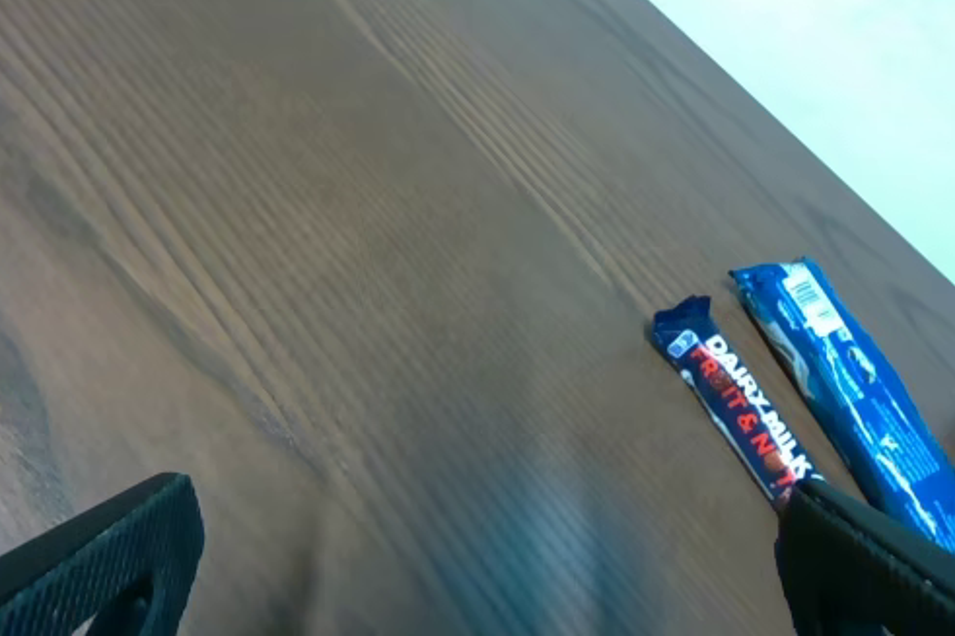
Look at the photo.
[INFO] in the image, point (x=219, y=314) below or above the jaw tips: Above.
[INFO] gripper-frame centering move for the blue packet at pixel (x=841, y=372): 18.7 cm right and 11.3 cm down.
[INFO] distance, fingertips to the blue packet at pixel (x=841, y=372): 30.1 cm.
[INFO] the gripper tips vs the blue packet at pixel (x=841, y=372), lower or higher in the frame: Lower.
